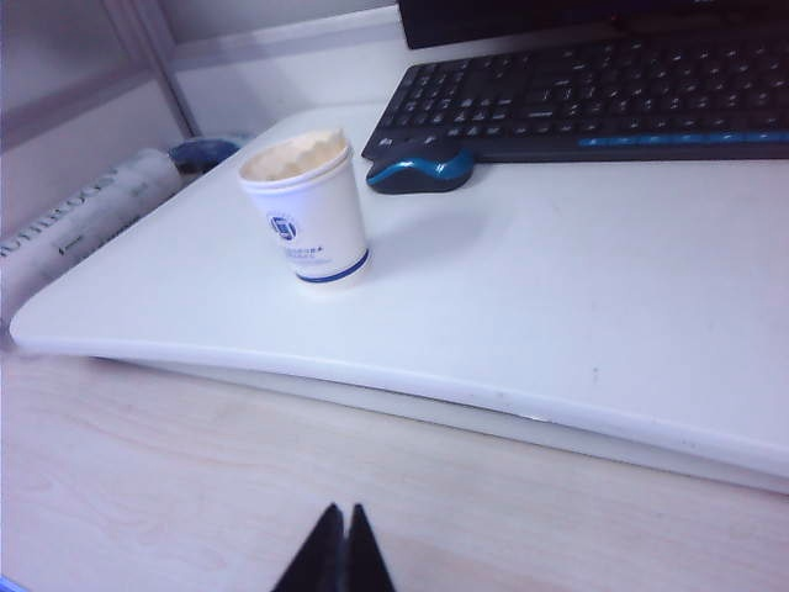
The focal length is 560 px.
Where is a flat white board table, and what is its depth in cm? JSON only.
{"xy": [592, 310], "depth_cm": 31.8}
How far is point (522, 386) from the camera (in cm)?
28.7
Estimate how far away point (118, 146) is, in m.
0.804
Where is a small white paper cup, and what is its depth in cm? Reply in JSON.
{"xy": [305, 212], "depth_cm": 34.5}
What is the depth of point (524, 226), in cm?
40.4
